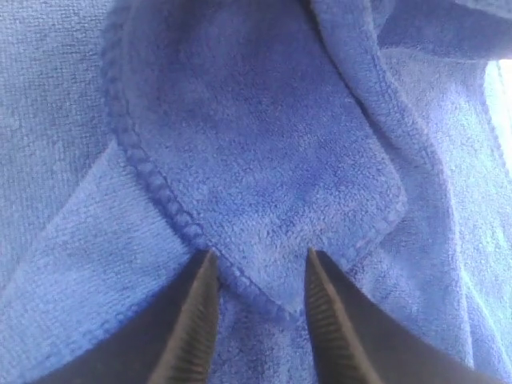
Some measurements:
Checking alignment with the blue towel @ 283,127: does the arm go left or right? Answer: Looks like right.
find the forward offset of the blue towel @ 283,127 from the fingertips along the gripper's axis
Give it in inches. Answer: Roughly 2.1in.
